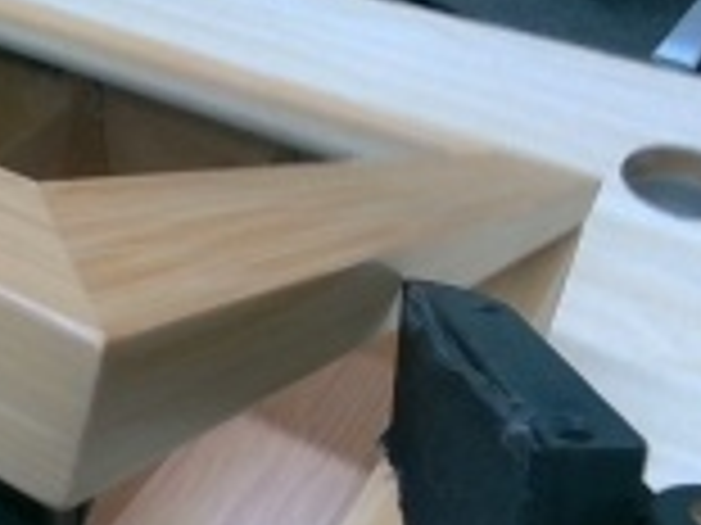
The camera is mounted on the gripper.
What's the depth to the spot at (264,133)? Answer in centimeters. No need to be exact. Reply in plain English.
The spot at (264,133) lies at roughly 29 cm from the camera.

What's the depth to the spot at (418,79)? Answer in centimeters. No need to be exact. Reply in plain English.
The spot at (418,79) lies at roughly 47 cm from the camera.

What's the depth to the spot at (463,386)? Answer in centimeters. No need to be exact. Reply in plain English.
The spot at (463,386) lies at roughly 8 cm from the camera.

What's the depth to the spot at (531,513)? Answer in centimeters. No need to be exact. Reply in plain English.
The spot at (531,513) lies at roughly 8 cm from the camera.

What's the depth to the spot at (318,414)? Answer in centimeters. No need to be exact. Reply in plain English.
The spot at (318,414) lies at roughly 30 cm from the camera.

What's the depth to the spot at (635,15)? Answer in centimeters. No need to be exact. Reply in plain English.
The spot at (635,15) lies at roughly 200 cm from the camera.

